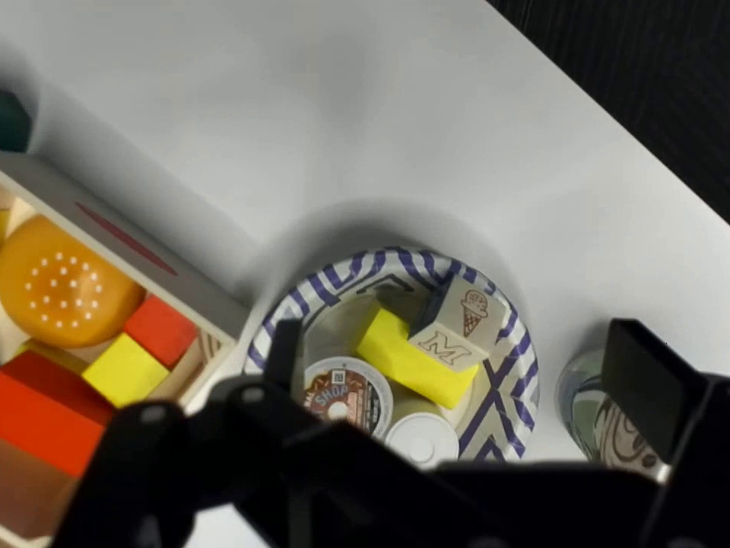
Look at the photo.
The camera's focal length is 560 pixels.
Question: What's the camera's distance to the wooden box at (176, 276)?
(A) 55 cm (B) 5 cm (C) 11 cm (D) 25 cm
Answer: D

Question: Check which of point (90, 224) and the yellow block at (398, 358) is farther from the camera.
(A) the yellow block at (398, 358) (B) point (90, 224)
Answer: A

Question: how far is point (388, 229) from the wooden box at (176, 276) in real life
(A) 22 cm (B) 3 cm (C) 11 cm (D) 6 cm
Answer: C

Question: What is the distance between the camera and the patterned cup at (617, 442)?
(A) 27 cm (B) 55 cm
Answer: A

Question: Looking at this photo, what's the depth of the pale cube at (461, 324)?
(A) 11 cm (B) 118 cm (C) 24 cm (D) 54 cm
Answer: C

Question: Let me know the depth of the orange dome at (61, 281).
(A) 65 cm (B) 25 cm (C) 41 cm
Answer: B

Question: Now determine: point (379, 266) or point (715, 57), which is farther from the camera?
(A) point (715, 57) (B) point (379, 266)
Answer: A

Question: Depth estimate for point (388, 229), please.
(A) 30 cm (B) 18 cm
Answer: A

